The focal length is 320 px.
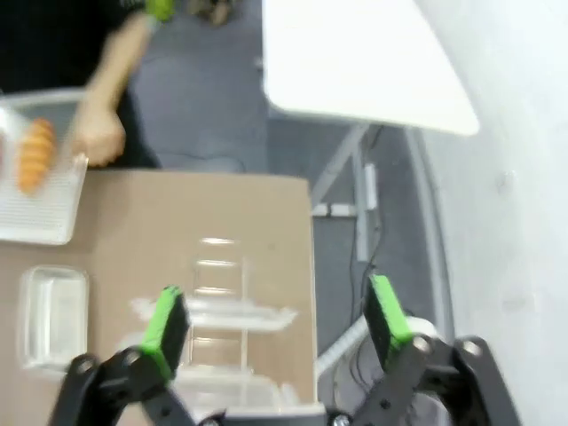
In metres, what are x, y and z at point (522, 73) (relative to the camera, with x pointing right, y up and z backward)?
(0.993, 0.612, -0.983)

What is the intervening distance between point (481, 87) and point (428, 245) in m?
0.879

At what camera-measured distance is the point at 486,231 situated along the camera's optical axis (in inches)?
50.48

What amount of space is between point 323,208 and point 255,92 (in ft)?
2.673

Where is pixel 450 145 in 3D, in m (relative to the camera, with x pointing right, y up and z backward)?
(0.894, 0.404, -1.553)

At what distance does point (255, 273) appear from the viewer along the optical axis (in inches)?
21.63

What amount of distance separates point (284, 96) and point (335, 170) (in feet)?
1.659

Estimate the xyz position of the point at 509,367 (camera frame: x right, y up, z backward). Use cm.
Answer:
(95.5, -62.4, -102.7)

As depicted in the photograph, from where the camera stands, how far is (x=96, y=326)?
0.472 meters

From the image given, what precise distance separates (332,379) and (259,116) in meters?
1.406

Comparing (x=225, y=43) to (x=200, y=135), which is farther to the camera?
(x=225, y=43)

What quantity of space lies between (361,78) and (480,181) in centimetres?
93.2

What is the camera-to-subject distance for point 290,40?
779 millimetres

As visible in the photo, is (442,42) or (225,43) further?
(225,43)

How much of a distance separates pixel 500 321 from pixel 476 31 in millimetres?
1386

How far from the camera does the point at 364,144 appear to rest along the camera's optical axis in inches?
70.52

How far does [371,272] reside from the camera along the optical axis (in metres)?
1.532

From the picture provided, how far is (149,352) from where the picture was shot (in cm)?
9.2

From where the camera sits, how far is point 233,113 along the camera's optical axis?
68.19 inches

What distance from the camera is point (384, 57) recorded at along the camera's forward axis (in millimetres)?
822

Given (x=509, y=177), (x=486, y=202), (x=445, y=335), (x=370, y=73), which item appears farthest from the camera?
(x=445, y=335)

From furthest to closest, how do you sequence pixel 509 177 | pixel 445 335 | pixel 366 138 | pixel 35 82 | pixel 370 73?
pixel 366 138 > pixel 445 335 > pixel 509 177 > pixel 370 73 > pixel 35 82
